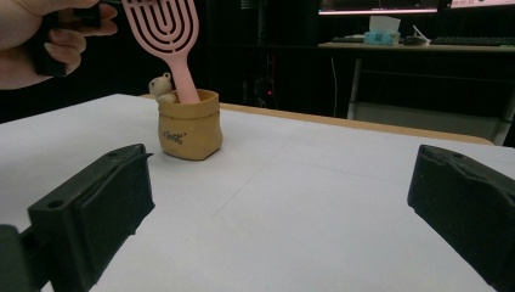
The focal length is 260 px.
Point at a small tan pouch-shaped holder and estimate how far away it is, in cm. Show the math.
Location: (190, 124)
Edges: (158, 127), (219, 123)
Apparent size = sqrt((219 - 158)^2 + (127 - 123)^2) = 61 px
Real size: about 7.9 cm
Distance = focal length * real size / apparent size = 260 * 7.9 / 61 = 33.7 cm
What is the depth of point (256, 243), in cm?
20.9
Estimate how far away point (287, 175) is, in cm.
30.1
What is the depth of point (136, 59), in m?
1.431
